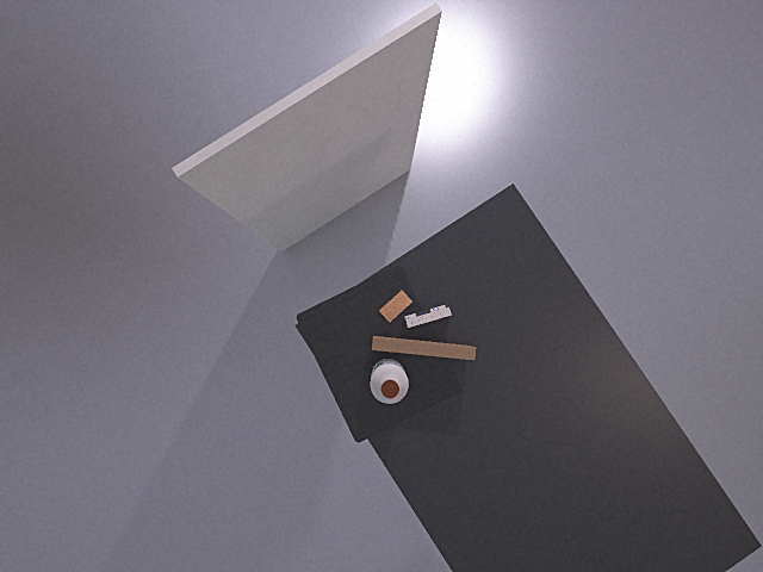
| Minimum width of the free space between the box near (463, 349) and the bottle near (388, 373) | 2 centimetres |
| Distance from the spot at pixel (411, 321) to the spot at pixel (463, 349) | 12 centimetres |
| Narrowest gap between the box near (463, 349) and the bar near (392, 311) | 3 centimetres |
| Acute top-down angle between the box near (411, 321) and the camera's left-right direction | 16 deg |
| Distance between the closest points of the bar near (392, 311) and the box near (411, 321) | 1 centimetre |
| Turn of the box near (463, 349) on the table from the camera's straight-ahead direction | 86 deg |
